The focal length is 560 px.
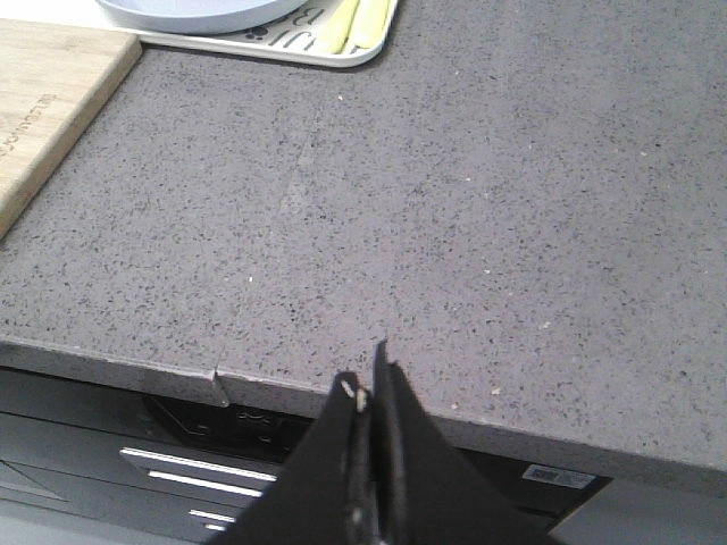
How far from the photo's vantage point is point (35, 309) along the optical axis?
31.0 cm

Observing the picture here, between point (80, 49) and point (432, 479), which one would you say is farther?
point (80, 49)

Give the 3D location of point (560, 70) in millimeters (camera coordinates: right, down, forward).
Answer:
(153, -144, 430)

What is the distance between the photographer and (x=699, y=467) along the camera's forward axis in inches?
10.01

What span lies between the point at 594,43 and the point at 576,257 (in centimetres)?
22.2

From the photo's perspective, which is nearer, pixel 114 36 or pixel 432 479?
pixel 432 479

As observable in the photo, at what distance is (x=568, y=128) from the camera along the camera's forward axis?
1.277 ft

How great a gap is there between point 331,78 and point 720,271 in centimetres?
28.8

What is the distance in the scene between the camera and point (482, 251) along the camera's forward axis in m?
0.327

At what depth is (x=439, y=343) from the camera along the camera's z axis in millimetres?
292

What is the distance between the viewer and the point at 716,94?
0.409 m

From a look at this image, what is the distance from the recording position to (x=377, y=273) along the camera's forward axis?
31.9 cm

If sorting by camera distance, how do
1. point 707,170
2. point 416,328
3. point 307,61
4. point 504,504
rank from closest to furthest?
1. point 504,504
2. point 416,328
3. point 707,170
4. point 307,61

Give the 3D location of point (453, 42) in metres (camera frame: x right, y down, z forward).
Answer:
(0.076, -0.175, 0.455)

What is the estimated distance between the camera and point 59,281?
1.053 ft

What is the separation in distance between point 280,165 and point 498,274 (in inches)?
6.25

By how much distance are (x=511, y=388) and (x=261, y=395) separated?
127 mm

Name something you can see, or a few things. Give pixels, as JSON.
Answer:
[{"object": "plate", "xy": [193, 13]}]
